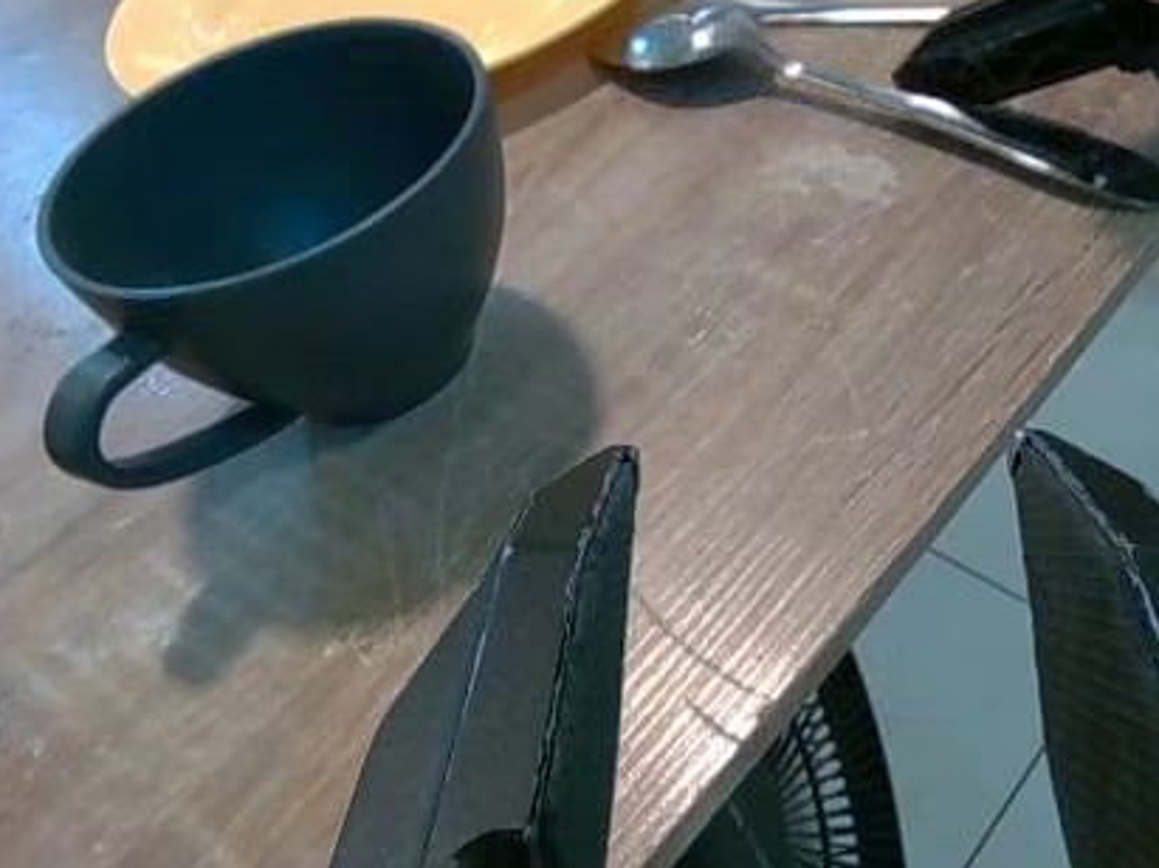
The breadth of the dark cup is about 0.083 meters.
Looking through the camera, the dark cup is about 0.275 meters away.
